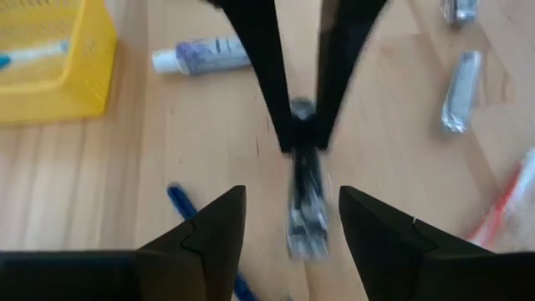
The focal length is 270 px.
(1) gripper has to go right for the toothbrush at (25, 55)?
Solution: No
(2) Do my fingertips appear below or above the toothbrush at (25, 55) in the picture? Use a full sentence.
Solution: The fingertips appear below the toothbrush at (25, 55) in the picture.
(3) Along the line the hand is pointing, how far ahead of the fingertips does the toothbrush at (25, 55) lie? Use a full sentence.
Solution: For the fingertips to be even with the toothbrush at (25, 55), the arm must advance 0.130 metres.
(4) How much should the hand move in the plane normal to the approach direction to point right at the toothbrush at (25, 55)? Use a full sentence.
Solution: To line the gripper up with the toothbrush at (25, 55) in its own frame, it should move 0.206 metres to the left and 0.055 metres up.
